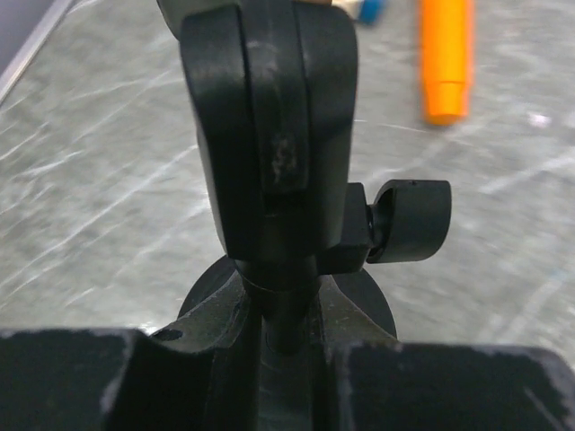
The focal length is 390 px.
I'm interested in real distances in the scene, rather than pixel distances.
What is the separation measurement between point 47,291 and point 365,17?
27.4cm

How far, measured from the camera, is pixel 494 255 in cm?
25.5

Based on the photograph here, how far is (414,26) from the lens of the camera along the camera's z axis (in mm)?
275

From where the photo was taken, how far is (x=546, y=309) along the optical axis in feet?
0.824

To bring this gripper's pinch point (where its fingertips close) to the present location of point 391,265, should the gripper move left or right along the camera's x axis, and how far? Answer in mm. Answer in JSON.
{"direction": "right", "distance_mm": 68}

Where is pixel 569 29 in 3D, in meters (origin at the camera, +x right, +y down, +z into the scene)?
(0.210, -0.139, 0.277)

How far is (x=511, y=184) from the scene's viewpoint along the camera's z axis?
0.262 m

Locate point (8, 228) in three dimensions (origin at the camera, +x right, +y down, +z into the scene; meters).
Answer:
(-0.178, 0.008, 0.254)

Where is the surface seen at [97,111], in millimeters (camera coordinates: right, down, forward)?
(-126, -69, 264)

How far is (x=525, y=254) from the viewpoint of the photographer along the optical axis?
256mm

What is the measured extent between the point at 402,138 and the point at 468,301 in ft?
0.388

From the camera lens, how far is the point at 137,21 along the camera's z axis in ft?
0.894

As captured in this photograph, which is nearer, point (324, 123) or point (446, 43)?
point (324, 123)

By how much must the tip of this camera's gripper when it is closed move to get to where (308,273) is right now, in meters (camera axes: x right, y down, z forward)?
(0.004, -0.005, -0.056)

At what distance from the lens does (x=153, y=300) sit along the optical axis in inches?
9.83

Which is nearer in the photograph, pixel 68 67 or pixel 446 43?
pixel 446 43

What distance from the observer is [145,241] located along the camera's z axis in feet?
0.834

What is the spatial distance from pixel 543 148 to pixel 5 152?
0.365 meters

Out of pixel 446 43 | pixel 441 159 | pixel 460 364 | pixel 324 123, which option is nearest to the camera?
pixel 460 364

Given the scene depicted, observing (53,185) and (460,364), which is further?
(53,185)

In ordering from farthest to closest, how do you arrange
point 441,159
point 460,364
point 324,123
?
point 441,159
point 324,123
point 460,364

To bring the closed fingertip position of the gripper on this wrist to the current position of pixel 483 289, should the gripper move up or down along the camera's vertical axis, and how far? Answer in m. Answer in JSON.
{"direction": "down", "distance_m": 0.031}

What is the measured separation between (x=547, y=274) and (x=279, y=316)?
234mm

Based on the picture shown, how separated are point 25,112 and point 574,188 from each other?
1.244ft

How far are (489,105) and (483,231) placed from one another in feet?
0.296

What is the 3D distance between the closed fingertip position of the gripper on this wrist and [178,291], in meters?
0.127

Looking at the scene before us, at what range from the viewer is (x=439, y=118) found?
25.0 cm
